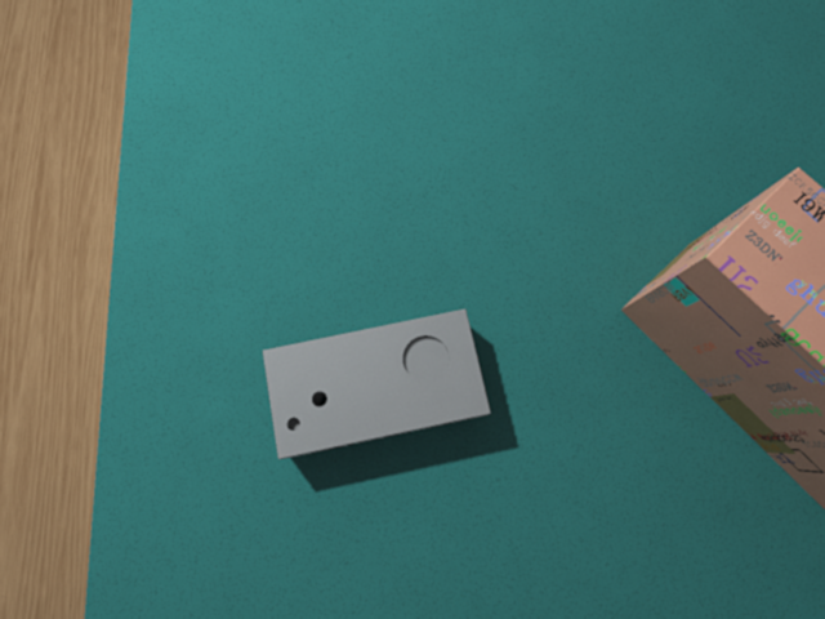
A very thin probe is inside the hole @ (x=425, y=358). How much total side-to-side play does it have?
approx. 0.031m
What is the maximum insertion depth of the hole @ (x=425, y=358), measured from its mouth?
approx. 0.003m
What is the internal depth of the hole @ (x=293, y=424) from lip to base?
approx. 0.006m
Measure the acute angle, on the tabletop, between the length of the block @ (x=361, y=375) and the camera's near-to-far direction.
approx. 78°
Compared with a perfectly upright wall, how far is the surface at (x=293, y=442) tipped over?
approx. 90°
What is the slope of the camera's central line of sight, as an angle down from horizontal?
approx. 76°
